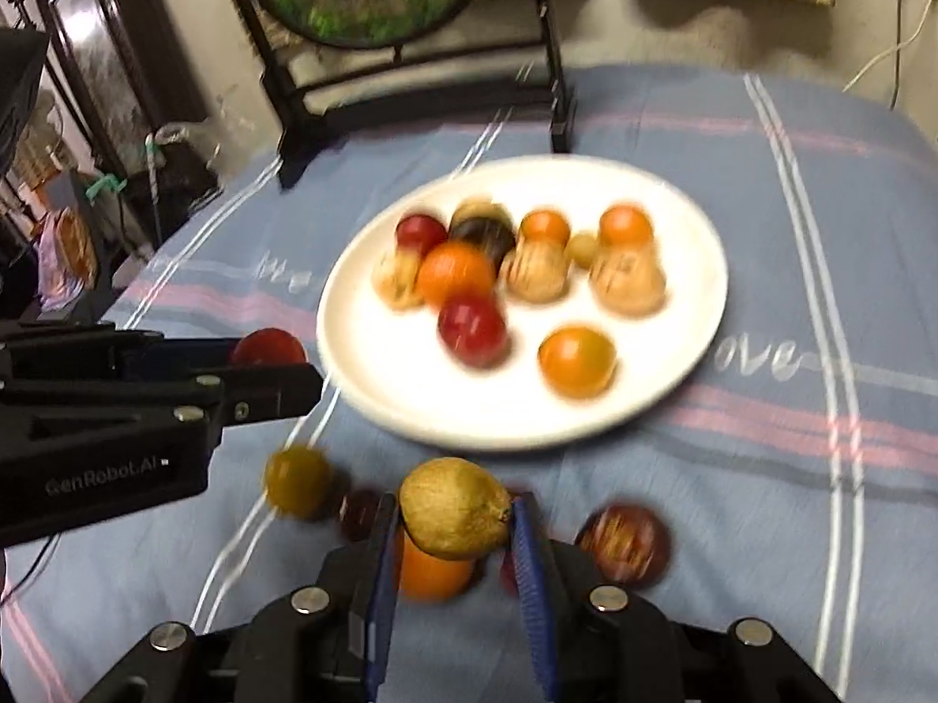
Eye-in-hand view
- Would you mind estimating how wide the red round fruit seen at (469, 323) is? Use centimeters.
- 3.6 centimeters
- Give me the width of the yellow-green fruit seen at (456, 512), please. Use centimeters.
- 2.6 centimeters
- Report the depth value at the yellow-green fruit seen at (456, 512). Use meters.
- 0.107 meters
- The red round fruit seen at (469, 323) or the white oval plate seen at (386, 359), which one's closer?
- The red round fruit
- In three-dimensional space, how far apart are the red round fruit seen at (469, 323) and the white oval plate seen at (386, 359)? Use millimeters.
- 69 millimeters
